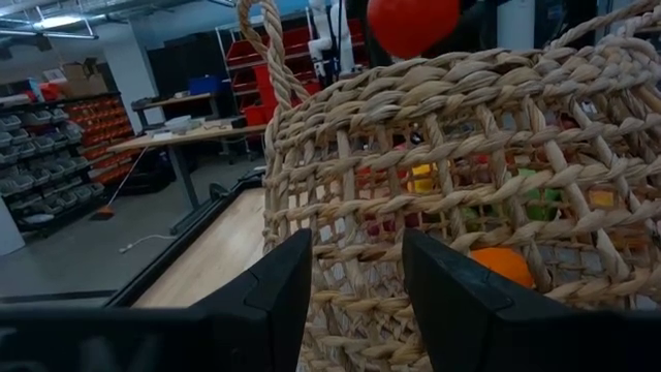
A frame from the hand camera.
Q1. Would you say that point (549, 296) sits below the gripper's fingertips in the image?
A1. yes

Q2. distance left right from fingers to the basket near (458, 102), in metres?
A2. right: 0.042

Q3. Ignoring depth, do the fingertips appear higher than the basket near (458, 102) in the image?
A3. no

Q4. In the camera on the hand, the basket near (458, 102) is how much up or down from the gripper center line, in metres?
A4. up: 0.042

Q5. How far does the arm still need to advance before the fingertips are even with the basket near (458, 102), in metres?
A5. 0.047

